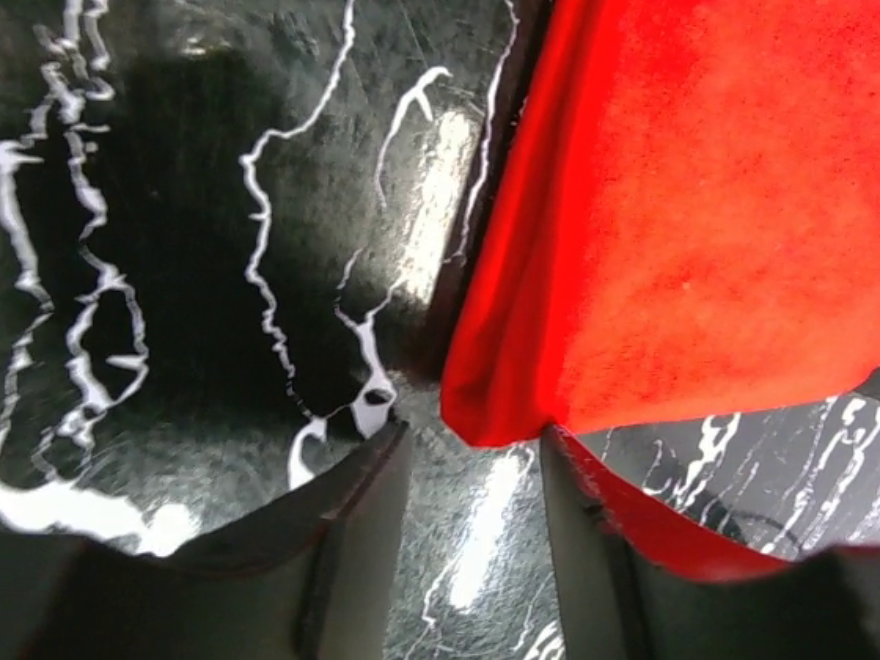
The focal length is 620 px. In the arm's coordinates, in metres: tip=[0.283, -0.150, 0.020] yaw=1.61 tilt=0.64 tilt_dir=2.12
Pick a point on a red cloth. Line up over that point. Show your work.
Red cloth: pixel (733, 225)
Spot straight below the gripper: (470, 443)
Error right in the image ≈ 0.079 m
Error up in the image ≈ 0.042 m
Image right, in the arm's axes = (cos(yaw), sin(yaw)) = (cos(1.61), sin(1.61)) = (-0.039, 0.999)
Image up, in the arm's axes = (-sin(yaw), cos(yaw)) = (-0.999, -0.039)
Move = error right × image right + error up × image up = 0.079 × (-0.039, 0.999) + 0.042 × (-0.999, -0.039) = (-0.045, 0.077) m
Goal = tip + move = (0.283, -0.150) + (-0.045, 0.077) = (0.238, -0.073) m
Length of the move = √((-0.045)² + 0.077²) = 0.089 m
Lined up before moving (within 0.02 m)? 0.089 ≥ 0.02, so no
